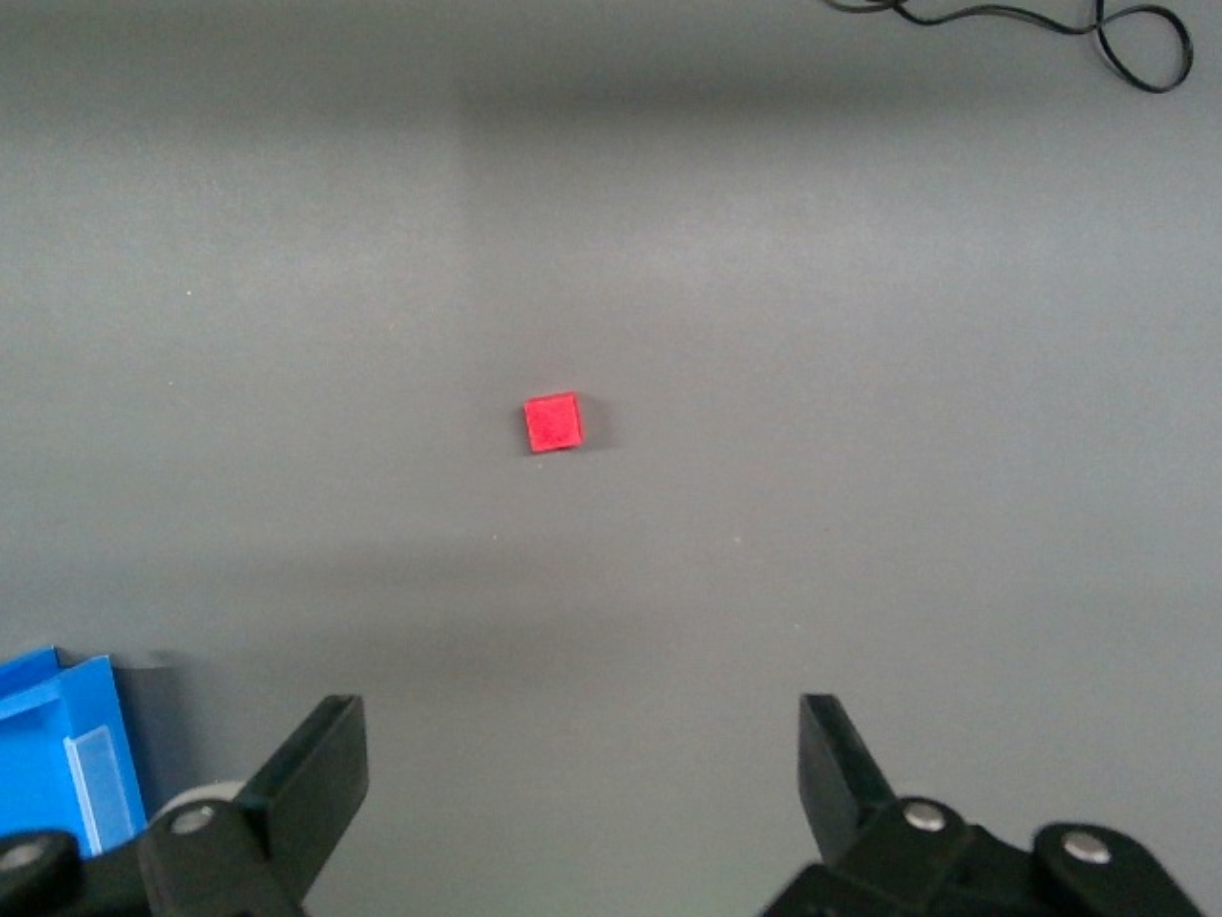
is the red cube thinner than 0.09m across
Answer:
yes
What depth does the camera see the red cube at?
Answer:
0.563m
